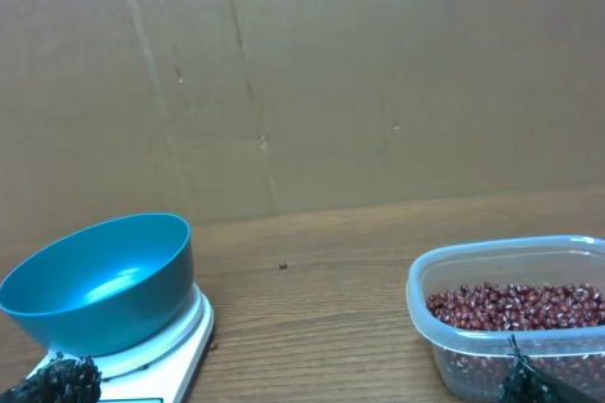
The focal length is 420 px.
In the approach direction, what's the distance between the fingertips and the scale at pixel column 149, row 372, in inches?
approx. 7.5 inches
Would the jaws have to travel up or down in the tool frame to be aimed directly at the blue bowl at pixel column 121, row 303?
down
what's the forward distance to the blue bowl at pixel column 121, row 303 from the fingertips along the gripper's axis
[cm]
approx. 19.1 centimetres
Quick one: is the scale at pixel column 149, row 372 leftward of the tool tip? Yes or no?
yes
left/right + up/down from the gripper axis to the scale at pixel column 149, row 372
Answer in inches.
left: 5.0 inches, then down: 7.0 inches
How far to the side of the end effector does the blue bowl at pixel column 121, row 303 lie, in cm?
left: 13.9 centimetres
